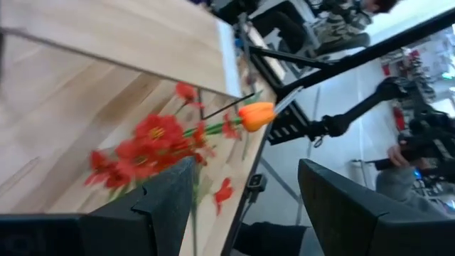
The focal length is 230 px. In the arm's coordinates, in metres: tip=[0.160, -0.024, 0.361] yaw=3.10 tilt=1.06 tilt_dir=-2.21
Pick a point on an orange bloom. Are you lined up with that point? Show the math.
Orange bloom: at (257, 113)
Going straight down, the gripper lands at: (63, 219)
Error right in the picture ≈ 0.103 m
Error up in the picture ≈ 0.103 m
Picture right, in the arm's axes = (cos(yaw), sin(yaw)) = (cos(3.10), sin(3.10)) = (-0.999, 0.042)
Picture up, in the arm's axes = (-sin(yaw), cos(yaw)) = (-0.042, -0.999)
Move = error right × picture right + error up × picture up = 0.103 × (-0.999, 0.042) + 0.103 × (-0.042, -0.999) = (-0.107, -0.099) m
New position = tip + move = (0.160, -0.024) + (-0.107, -0.099) = (0.053, -0.123) m
Length of the move = √((-0.107)² + (-0.099)²) = 0.146 m
Lined up (within 0.02 m)? 0.146 ≥ 0.02, so no
